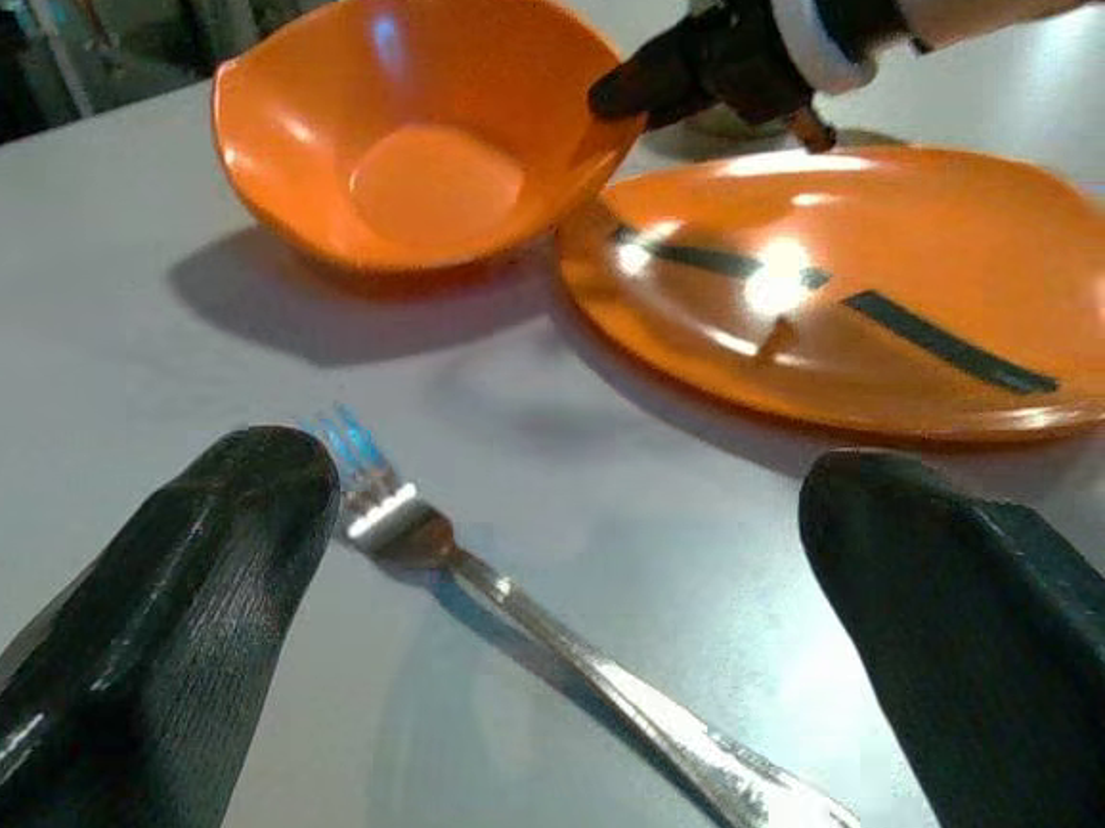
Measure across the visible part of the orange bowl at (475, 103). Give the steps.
Physical size ≈ 18.7 cm
Opposite edges: (239, 196), (611, 51)
Apparent size = sqrt((611 - 239)^2 + (196 - 51)^2) = 399 px
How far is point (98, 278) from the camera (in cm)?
39.2
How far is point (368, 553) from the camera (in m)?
0.234
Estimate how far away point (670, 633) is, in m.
0.203
